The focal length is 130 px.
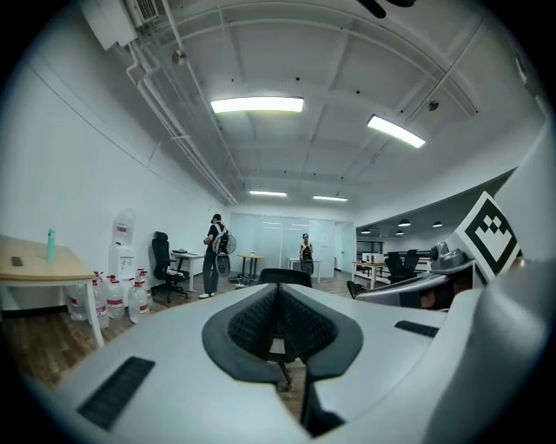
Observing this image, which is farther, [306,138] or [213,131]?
[306,138]

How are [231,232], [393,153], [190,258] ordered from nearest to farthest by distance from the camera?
[190,258], [393,153], [231,232]

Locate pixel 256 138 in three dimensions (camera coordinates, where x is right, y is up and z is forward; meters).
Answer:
(-0.619, 2.493, 3.595)

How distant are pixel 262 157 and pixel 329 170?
2.661 metres

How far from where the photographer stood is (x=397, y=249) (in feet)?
18.038

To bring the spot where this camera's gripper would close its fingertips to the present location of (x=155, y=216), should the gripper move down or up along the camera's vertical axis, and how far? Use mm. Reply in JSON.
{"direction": "up", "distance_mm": 147}

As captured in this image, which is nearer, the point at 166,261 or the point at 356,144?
the point at 166,261

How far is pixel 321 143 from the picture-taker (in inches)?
140.46

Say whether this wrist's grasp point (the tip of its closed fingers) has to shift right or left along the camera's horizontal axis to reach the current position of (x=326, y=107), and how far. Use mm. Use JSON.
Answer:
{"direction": "right", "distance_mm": 1100}

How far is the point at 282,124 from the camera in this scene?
304.5cm

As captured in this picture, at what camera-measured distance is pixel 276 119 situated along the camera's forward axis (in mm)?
2890

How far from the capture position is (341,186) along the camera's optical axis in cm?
576.1

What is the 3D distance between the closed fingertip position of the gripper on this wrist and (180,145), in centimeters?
337.2

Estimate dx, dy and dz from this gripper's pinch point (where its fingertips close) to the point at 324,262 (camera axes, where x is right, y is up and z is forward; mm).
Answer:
(2210, -1909, 5786)

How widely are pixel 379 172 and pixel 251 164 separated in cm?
515.3

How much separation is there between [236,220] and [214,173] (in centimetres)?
311.4

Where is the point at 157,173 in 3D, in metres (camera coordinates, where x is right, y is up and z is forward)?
(-2.499, 0.985, 2.130)

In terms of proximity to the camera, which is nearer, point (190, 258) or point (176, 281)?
point (176, 281)

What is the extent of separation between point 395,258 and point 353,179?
12.889 ft

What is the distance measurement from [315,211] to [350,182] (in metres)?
2.172

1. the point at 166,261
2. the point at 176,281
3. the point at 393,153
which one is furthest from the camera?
the point at 393,153

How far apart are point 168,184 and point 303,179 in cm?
476.0

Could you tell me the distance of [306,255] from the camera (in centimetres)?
451.9

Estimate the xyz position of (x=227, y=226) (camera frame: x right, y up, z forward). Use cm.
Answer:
(-236.5, -28.3, 603.2)

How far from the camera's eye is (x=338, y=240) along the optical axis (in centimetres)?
652.4

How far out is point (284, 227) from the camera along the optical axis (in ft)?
20.644

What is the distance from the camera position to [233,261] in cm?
567.3
